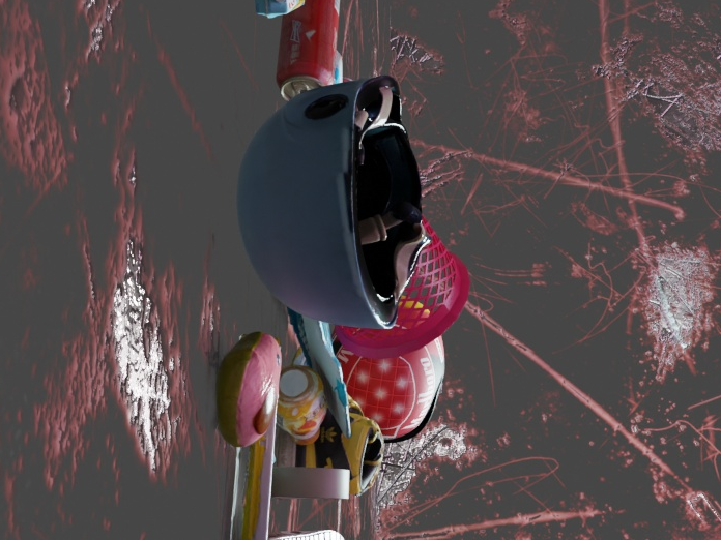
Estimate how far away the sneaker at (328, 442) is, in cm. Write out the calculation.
Edge pixels: (278, 458), (383, 457)
True size across the line of sight: about 13.0 cm
Apparent size = sqrt((383 - 278)^2 + (458 - 457)^2) = 105 px
Focal length: about 950 px
Depth = focal length * true size / apparent size = 950 * 13.0 / 105 = 117.6 cm
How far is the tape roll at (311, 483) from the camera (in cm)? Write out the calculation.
Edge pixels: (272, 481), (350, 484)
True size across the line of sight: about 8.2 cm
Apparent size = sqrt((350 - 272)^2 + (484 - 481)^2) = 78 px
Depth = focal length * true size / apparent size = 950 * 8.2 / 78 = 99.9 cm
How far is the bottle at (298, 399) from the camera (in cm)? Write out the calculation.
Edge pixels: (306, 366), (299, 444)
True size across the line of sight: about 8.9 cm
Apparent size = sqrt((306 - 299)^2 + (444 - 366)^2) = 78 px
Depth = focal length * true size / apparent size = 950 * 8.9 / 78 = 108.4 cm
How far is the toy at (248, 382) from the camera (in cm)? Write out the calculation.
Edge pixels: (254, 331), (240, 447)
True size across the line of sight: about 10.0 cm
Apparent size = sqrt((254 - 240)^2 + (447 - 331)^2) = 117 px
Depth = focal length * true size / apparent size = 950 * 10.0 / 117 = 81.2 cm
